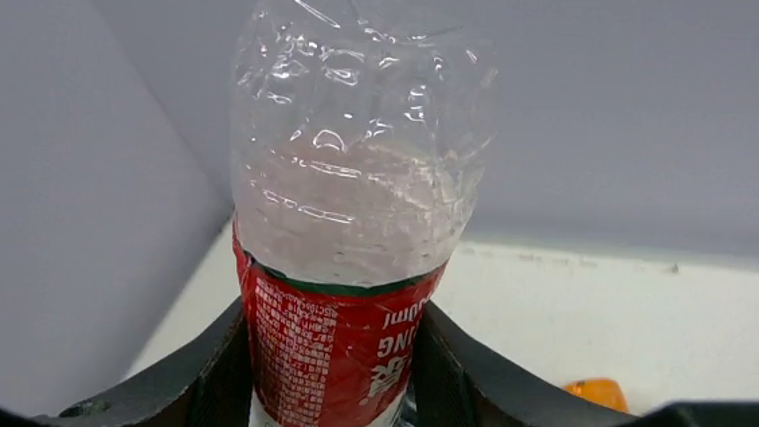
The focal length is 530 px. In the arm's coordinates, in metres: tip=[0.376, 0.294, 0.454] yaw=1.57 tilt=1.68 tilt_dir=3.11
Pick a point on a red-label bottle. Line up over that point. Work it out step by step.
Red-label bottle: pixel (349, 306)
Going straight down, the gripper lands at: (334, 296)
Error right in the picture ≈ 0.013 m
Error up in the picture ≈ -0.024 m
Picture right, in the arm's axes = (cos(yaw), sin(yaw)) = (cos(1.57), sin(1.57)) = (0.001, 1.000)
Picture up, in the arm's axes = (-sin(yaw), cos(yaw)) = (-1.000, 0.001)
Move = error right · picture right + error up · picture up = 0.013 · (0.001, 1.000) + (-0.024) · (-1.000, 0.001) = (0.024, 0.013) m
Goal = tip + move = (0.376, 0.294) + (0.024, 0.013) = (0.400, 0.307) m
Length of the move = √(0.024² + 0.013²) = 0.027 m
Lined up to begin with (within 0.02 m)? 0.027 ≥ 0.02, so no
